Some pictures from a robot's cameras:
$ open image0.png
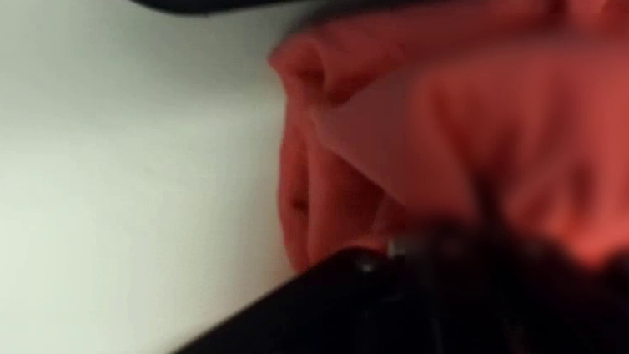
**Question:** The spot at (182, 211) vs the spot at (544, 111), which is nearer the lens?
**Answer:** the spot at (544, 111)

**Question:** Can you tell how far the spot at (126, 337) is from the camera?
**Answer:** 24.9 cm

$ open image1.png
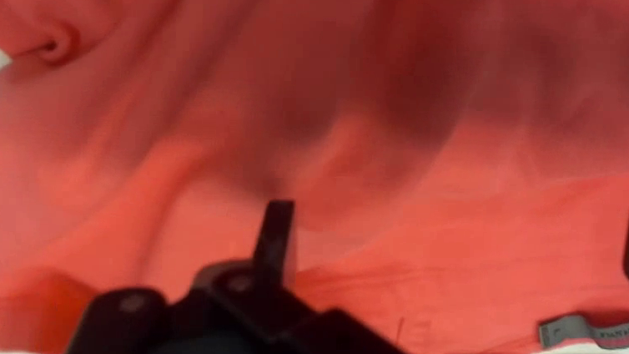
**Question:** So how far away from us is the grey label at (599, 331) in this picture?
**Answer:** 26.2 cm

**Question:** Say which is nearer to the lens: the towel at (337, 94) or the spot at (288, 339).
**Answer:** the spot at (288, 339)

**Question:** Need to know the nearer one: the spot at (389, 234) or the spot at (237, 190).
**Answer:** the spot at (237, 190)

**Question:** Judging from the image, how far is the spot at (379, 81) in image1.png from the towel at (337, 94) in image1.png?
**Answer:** 1.5 cm

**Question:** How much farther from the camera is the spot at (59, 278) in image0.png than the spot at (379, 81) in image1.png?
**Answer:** 7.1 cm

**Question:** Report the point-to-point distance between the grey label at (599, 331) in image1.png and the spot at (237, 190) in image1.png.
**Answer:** 17.9 cm

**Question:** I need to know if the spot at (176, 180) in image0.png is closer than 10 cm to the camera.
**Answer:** nope

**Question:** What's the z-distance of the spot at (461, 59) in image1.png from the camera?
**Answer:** 16.2 cm

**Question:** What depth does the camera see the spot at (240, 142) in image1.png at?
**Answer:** 16.9 cm

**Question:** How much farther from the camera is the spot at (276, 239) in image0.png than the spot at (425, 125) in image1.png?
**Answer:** 7.2 cm

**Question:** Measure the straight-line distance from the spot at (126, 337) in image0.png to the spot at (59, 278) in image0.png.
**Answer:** 3.6 cm

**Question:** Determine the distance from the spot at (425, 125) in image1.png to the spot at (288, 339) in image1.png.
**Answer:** 9.0 cm

